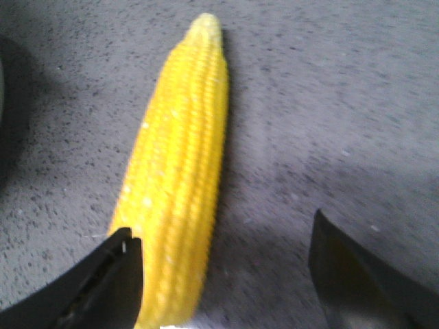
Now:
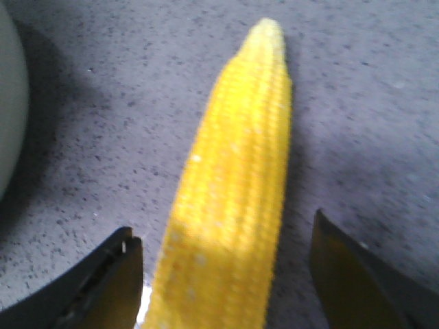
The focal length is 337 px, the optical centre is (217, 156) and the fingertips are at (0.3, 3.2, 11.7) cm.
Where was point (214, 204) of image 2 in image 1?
[157, 158]
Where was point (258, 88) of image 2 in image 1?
[196, 66]
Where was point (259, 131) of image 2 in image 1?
[196, 100]
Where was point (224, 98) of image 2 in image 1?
[167, 75]
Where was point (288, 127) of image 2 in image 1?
[223, 98]
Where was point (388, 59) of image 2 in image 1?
[312, 43]
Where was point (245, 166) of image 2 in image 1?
[184, 127]
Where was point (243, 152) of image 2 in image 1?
[181, 116]
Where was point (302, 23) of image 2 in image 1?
[240, 18]
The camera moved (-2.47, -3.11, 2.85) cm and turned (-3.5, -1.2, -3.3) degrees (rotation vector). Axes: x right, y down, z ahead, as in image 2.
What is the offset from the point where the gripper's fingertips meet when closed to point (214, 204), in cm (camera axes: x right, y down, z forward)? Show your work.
Same point in image 1: (157, 158)
Lens distortion: small
With the camera's turn undone = (157, 158) rotated by (3.5, 1.2, 3.3) degrees = (165, 134)
Disparity in y = 134 − 204 = -70 px
Pixels from centre = 134 − 156 = -22 px
Depth = (focal length × move down − pixels from centre × move ahead) ÷ disparity = (337 × (-3.11) − (-22) × 2.85) ÷ (-70) = (-1048.07 − (-62.7)) ÷ (-70) = -985.37 ÷ (-70) = 14.1 cm
Right of the camera = (x − centre x) × depth ÷ focal length = (214 − 217) × 14.1 ÷ 337 = -0.1 cm
Down from the camera = (y − centre y) × depth ÷ focal length = (204 − 156) × 14.1 ÷ 337 = 2.0 cm
Offset = (right, down, depth) − fingertips = (-0.1, 2.0, 14.1) − (0.3, 3.2, 11.7) = (-0.4, -1.2, 2.4) cm
Would closing now pinch that exact spot? no
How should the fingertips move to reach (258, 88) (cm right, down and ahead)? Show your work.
Same point in image 1: (196, 66)
Lens distortion: small
With the camera's turn undone = (196, 66) rotated by (3.5, 1.2, 3.3) degrees = (209, 43)
Disparity in x = 209 − 258 = -49 px
Pixels from centre = 209 − 217 = -8 px
Depth = (focal length × move right − pixels from centre × move ahead) ÷ disparity = (337 × (-2.47) − (-8) × 2.85) ÷ (-49) = (-832.39 − (-22.8)) ÷ (-49) = -809.59 ÷ (-49) = 16.5 cm
Right of the camera = (x − centre x) × depth ÷ focal length = (258 − 217) × 16.5 ÷ 337 = 2.0 cm
Down from the camera = (y − centre y) × depth ÷ focal length = (88 − 156) × 16.5 ÷ 337 = -3.3 cm
Offset = (right, down, depth) − fingertips = (2.0, -3.3, 16.5) − (0.3, 3.2, 11.7) = (1.7, -6.5, 4.8) cm
Would closing now pinch that exact spot? no
